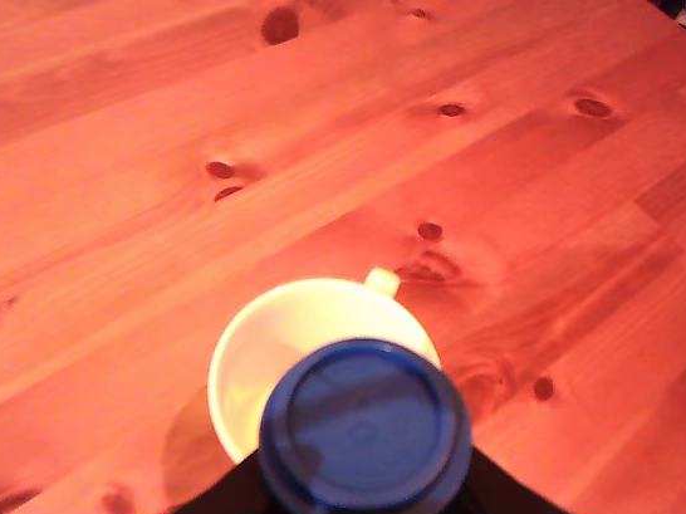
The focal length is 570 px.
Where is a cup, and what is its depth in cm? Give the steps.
Pixel: (305, 314)
Edges: (208, 398), (401, 305)
Span in the image = √((401 − 208)² + (398 − 305)²) = 214 px
Physical span ≈ 7.7 cm
Distance from the camera = focal length × physical span ÷ span in the image = 570 × 7.7 ÷ 214 = 20.5 cm
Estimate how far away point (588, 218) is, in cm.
36.0
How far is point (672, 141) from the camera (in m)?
0.408
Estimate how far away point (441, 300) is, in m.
0.313
